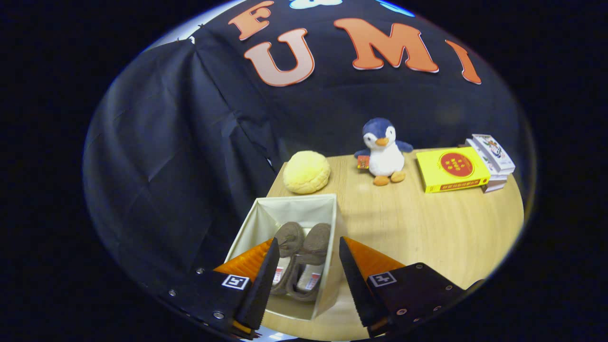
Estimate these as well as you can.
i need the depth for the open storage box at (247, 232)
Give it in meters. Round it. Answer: roughly 0.29 m
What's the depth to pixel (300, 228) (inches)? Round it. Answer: roughly 14 in
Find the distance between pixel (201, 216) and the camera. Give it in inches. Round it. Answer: roughly 24 in
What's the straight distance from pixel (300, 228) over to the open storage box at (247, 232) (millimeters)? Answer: roughly 129 mm
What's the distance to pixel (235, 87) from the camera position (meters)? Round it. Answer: roughly 0.63 m
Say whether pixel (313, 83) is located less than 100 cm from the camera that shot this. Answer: yep
